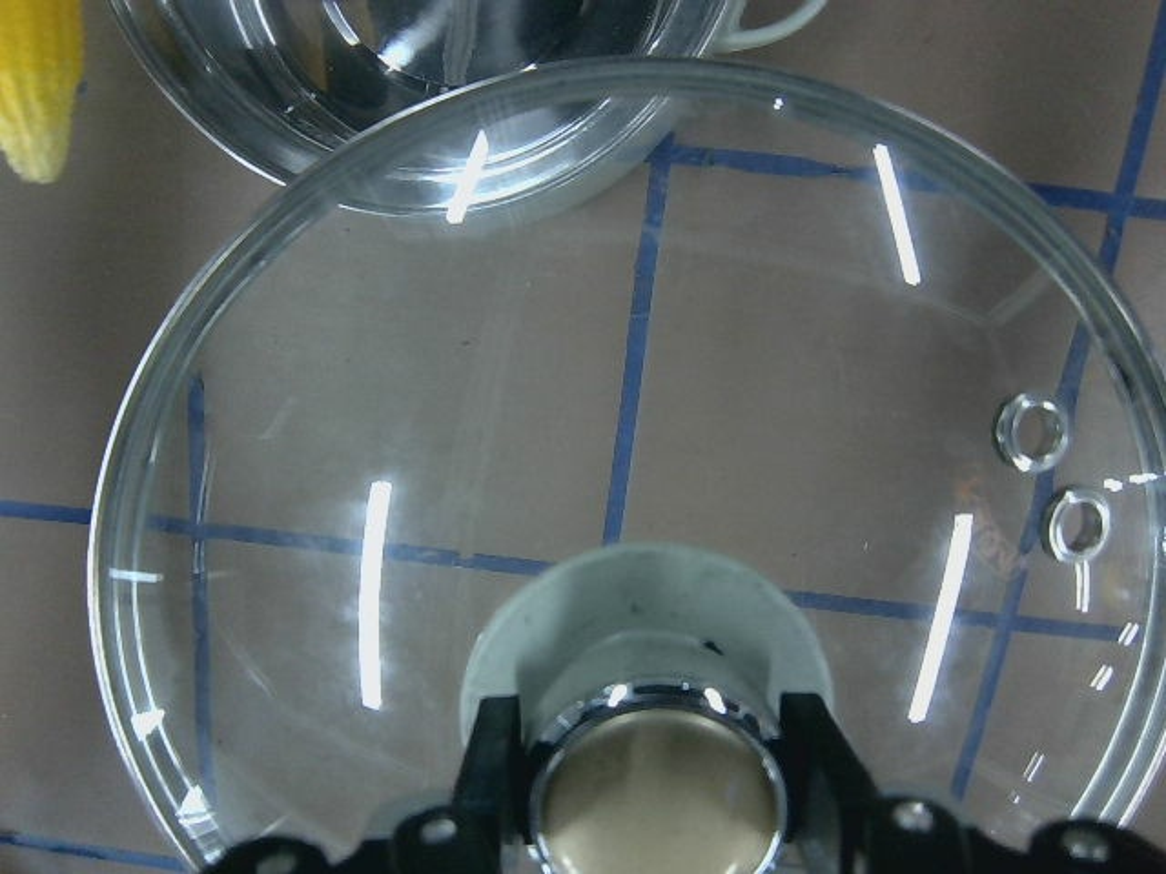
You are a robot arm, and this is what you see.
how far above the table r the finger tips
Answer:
319 mm
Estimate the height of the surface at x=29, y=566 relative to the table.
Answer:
0 mm
